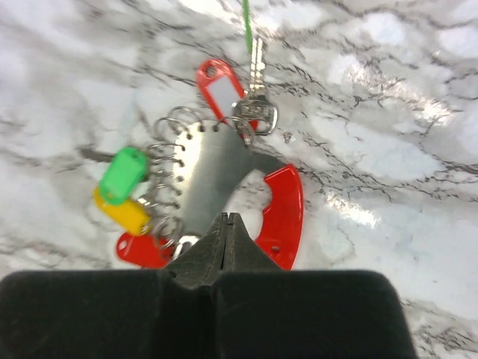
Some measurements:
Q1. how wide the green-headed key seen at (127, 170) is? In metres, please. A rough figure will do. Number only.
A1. 0.02

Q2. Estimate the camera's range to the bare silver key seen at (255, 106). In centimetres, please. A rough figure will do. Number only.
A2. 17

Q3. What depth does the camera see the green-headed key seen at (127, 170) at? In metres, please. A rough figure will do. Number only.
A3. 0.19

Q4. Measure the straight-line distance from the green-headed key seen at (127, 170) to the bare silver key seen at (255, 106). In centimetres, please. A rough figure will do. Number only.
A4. 9

